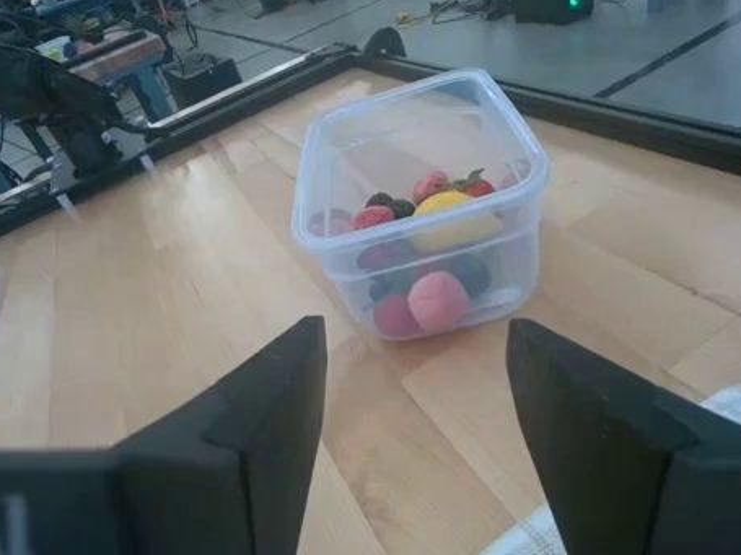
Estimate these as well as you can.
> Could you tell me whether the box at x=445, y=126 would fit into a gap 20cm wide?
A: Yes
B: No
A
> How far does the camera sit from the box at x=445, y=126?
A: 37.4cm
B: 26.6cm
A
